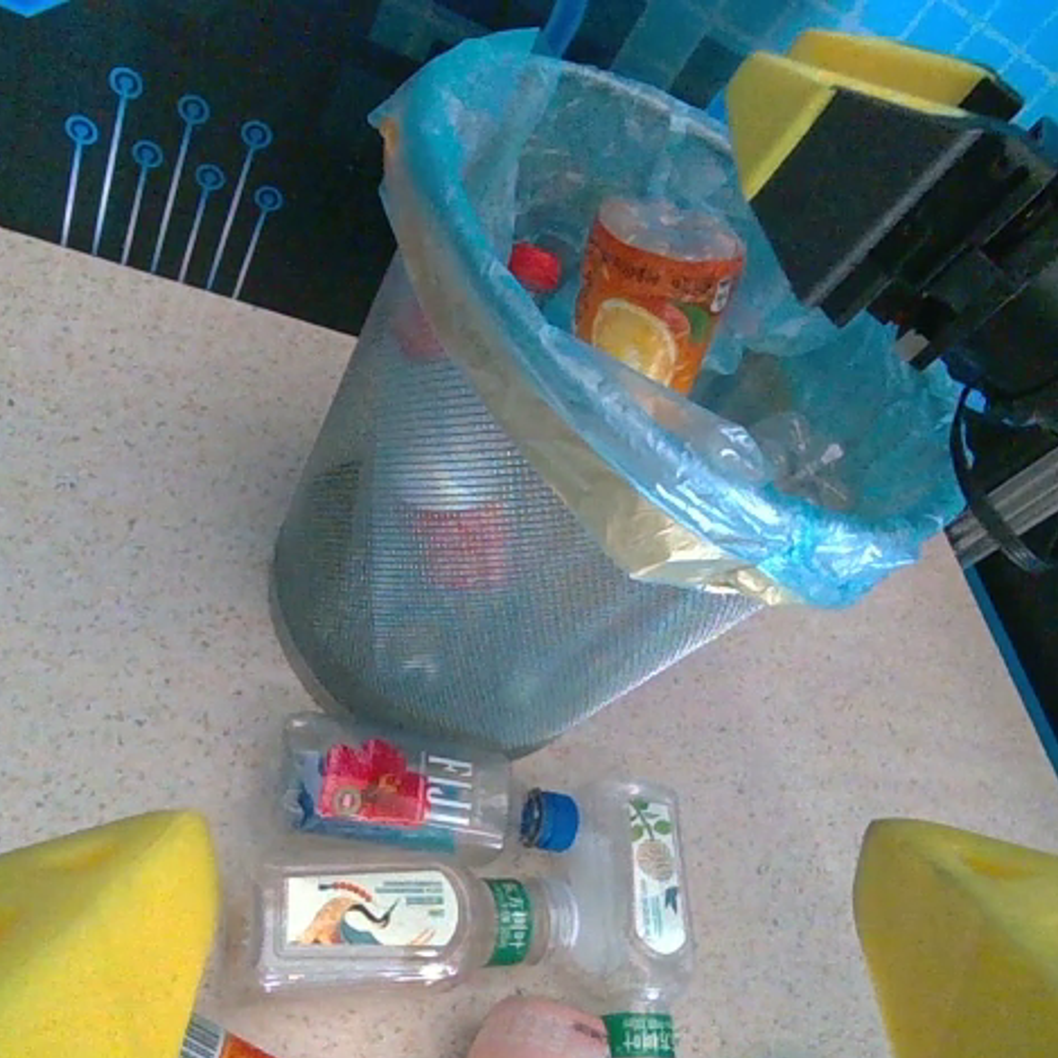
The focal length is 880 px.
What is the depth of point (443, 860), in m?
0.41
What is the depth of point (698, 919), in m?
0.52
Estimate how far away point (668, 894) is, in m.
0.45
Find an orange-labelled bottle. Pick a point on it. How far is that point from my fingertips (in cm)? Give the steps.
Where the fingertips would meet: at (532, 862), depth ≈ 9.3 cm
Orange-labelled bottle: at (659, 280), depth ≈ 34.5 cm
Ahead = object depth − fingertip depth = 34.5 − 9.3 = 25.2 cm
Right of the fingertips ≈ 5.3 cm
Down from the fingertips ≈ -13.6 cm
Distance = √(ahead² + right² + down²) = √(25.2² + 5.3² + (-13.6)²) = 29.1 cm
